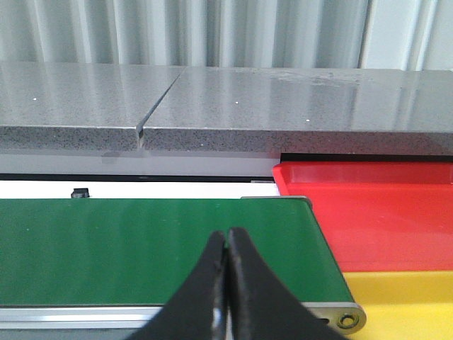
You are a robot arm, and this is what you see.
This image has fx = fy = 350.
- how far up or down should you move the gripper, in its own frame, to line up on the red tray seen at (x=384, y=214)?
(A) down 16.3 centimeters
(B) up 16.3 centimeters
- (A)
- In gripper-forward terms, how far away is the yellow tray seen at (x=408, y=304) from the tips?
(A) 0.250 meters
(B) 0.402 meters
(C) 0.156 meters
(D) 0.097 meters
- (C)
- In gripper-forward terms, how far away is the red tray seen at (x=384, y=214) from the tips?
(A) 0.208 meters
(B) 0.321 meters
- (B)
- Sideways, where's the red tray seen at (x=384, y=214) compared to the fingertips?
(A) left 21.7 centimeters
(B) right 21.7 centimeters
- (B)
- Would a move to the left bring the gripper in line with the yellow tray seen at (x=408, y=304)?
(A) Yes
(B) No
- (B)
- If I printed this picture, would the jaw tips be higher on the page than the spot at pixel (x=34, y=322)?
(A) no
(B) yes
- (B)
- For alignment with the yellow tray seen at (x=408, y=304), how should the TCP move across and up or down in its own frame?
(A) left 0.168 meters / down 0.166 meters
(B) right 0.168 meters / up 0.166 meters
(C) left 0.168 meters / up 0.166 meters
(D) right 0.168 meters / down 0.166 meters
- (D)
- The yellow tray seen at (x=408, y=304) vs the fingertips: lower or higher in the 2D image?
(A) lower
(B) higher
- (A)
